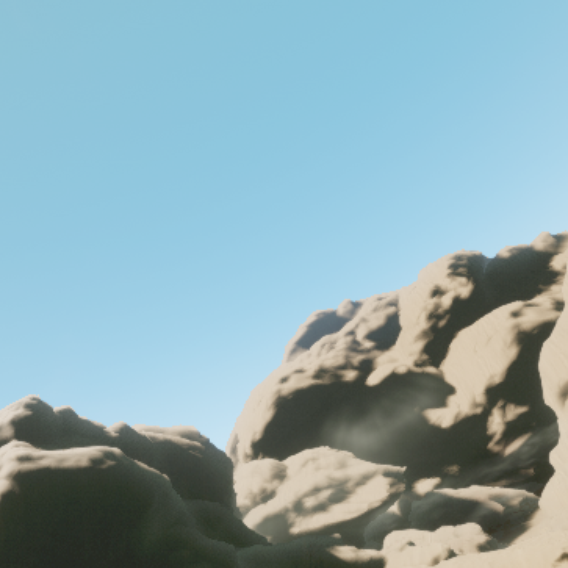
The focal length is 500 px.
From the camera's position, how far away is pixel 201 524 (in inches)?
1945

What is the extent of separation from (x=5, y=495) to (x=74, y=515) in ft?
16.2

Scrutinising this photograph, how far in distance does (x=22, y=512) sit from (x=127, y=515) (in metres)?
6.93

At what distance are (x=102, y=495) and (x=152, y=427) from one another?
3449cm

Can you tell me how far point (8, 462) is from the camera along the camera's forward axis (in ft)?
127

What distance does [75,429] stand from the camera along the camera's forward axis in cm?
5759

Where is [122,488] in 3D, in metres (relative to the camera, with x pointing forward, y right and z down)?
(38.26, -12.53, 16.22)

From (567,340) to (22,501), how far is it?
70.4 metres

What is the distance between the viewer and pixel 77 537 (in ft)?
110

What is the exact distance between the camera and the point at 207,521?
5107cm

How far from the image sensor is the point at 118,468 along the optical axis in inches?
1583

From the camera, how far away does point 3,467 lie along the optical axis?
38273mm

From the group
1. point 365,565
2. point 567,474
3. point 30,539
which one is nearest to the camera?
point 30,539

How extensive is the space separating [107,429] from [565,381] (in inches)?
2523

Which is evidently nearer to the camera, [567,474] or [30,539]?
[30,539]

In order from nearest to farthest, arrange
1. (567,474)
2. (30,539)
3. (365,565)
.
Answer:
1. (30,539)
2. (365,565)
3. (567,474)

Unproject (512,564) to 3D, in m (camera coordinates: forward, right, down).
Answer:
(20.60, 10.26, 12.61)

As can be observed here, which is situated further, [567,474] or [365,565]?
[567,474]

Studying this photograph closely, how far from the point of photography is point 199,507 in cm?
5147

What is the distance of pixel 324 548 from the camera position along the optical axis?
152ft

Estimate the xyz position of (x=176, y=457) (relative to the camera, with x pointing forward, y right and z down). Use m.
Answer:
(61.60, -13.46, 22.15)

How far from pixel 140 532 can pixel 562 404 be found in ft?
212
